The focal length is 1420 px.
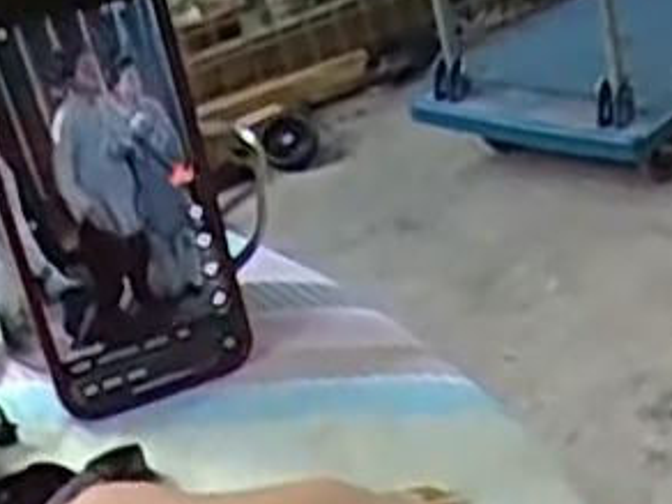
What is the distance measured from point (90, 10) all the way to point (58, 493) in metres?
0.170

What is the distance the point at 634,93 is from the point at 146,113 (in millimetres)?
2004

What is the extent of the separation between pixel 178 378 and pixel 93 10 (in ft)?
0.463

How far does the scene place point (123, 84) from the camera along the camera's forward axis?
52.9cm

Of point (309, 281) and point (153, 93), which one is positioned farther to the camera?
point (309, 281)

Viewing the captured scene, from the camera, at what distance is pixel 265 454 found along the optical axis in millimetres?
498

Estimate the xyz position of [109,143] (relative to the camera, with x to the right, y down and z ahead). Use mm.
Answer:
(-82, -39, 531)

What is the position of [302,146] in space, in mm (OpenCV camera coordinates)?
(-65, -212, 2893)

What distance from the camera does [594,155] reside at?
2.382 meters

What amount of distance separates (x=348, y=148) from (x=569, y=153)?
0.644 metres

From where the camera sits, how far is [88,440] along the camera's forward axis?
20.73 inches

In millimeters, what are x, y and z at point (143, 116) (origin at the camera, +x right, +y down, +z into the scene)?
(-70, -49, 533)

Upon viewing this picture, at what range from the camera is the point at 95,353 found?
0.542 meters

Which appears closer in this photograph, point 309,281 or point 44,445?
point 44,445

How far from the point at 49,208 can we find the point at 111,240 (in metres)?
0.025

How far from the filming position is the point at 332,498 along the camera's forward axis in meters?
0.312

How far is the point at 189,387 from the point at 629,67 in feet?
6.797

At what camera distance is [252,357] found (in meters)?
0.566

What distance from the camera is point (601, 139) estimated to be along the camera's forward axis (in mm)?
2386

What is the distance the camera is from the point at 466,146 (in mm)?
2350
